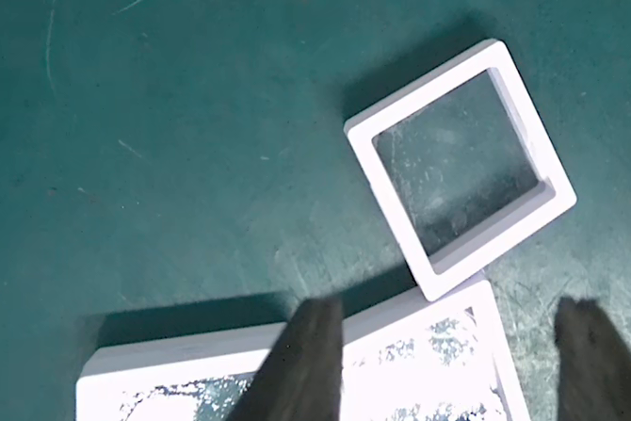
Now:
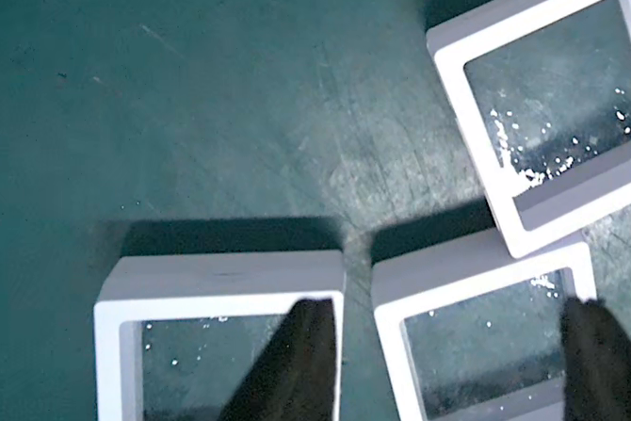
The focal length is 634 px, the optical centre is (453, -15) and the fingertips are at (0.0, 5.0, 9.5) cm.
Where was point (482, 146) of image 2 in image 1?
[395, 208]
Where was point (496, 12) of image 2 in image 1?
[395, 97]
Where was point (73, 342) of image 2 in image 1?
out of view
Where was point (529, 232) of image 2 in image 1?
[440, 275]
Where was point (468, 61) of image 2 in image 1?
[375, 136]
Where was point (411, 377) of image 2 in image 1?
out of view
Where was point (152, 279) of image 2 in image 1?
[127, 357]
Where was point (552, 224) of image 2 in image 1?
[458, 266]
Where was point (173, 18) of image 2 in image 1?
[144, 132]
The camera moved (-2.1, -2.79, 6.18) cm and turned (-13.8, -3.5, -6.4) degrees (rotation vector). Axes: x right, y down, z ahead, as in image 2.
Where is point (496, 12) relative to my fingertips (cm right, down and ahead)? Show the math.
In image 1: (395, 97)
Lens distortion: small, but non-square pixels can throw off triangulation
Depth by eye ~ 18.5 cm
Right of the camera = (x - centre x) * depth / focal length = (496 - 453) * 18.5 / 634 = 1.3 cm
Down from the camera = (y - centre y) * depth / focal length = (12 - (-15)) * 18.5 / 634 = 0.8 cm
From the fingertips = (right, down, depth) - fingertips = (1.3, 0.8, 18.5) - (0.0, 5.0, 9.5) = (1.3, -4.2, 9.0) cm
If I closed now, would that point be between the fingertips? no
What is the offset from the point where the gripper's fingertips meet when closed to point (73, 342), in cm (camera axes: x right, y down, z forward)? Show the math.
In image 1: out of view, so can't triangulate
Depth by eye ~ 19.3 cm
Right of the camera ~ -11.6 cm
Down from the camera ~ 10.2 cm
From the fingertips = (right, down, depth) - fingertips = (-11.6, 10.2, 19.3) - (0.0, 5.0, 9.5) = (-11.6, 5.2, 9.8) cm
If I closed now, would that point be between the fingertips? no
